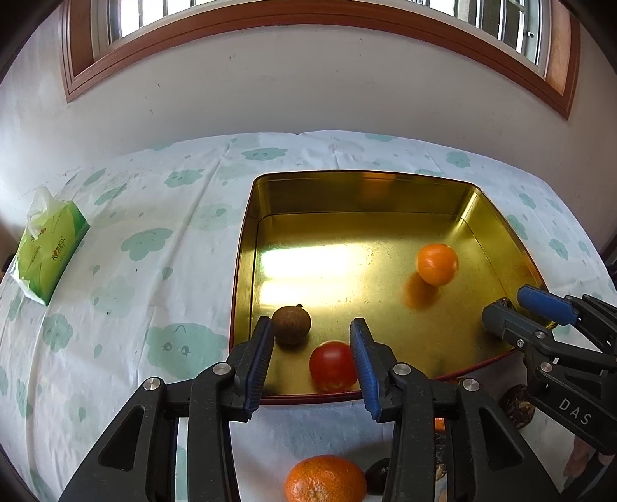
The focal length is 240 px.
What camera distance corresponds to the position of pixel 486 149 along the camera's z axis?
48.4 centimetres

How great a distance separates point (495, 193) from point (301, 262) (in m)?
0.344

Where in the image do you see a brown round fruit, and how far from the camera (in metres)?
(292,324), 0.146 metres

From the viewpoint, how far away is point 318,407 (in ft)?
0.407

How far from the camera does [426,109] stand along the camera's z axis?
1.438ft

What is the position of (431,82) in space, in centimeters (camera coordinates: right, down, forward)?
(27.5, -38.3, 38.7)

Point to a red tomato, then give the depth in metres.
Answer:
(331,365), 0.120 metres

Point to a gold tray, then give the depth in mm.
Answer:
(243,247), 149 mm

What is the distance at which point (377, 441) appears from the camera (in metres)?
0.108

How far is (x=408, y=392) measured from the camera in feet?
0.203

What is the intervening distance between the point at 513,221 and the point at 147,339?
452 mm

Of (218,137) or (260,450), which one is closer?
(260,450)

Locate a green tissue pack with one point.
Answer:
(49,250)

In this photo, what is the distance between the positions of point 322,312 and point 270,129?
0.473 m

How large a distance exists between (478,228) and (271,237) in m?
0.223

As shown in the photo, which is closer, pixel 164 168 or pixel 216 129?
pixel 164 168

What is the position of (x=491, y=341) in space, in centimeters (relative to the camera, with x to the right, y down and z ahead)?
(15.3, 7.4, 14.6)

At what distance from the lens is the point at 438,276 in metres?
0.164

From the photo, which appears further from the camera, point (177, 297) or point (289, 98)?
point (289, 98)

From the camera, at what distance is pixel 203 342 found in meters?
0.150

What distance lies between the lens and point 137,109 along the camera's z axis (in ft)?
1.372
